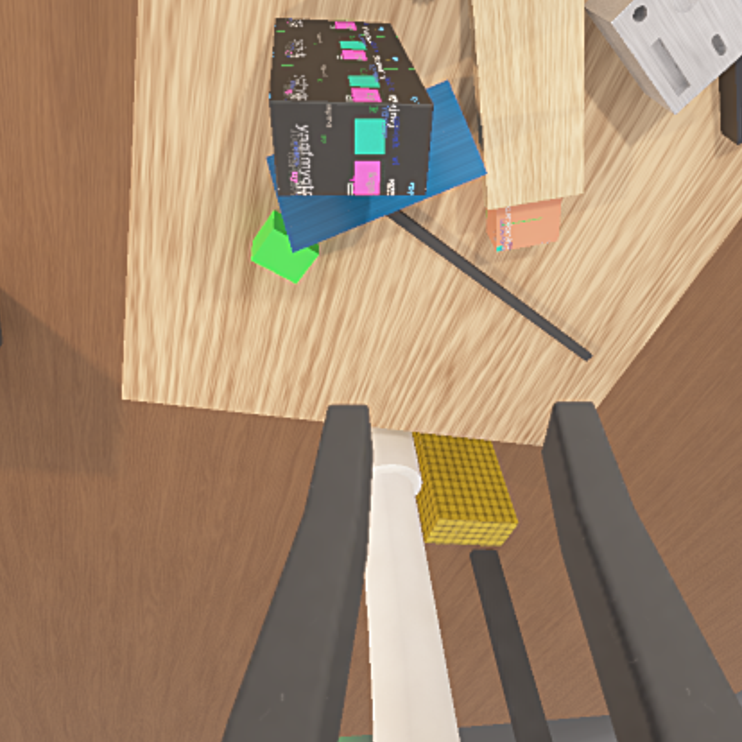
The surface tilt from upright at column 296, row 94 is 1°.
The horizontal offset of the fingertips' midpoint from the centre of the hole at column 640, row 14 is 179mm.
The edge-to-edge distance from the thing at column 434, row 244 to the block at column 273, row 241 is 58mm.
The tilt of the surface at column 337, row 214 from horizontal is 61°.
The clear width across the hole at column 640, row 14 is 9mm.
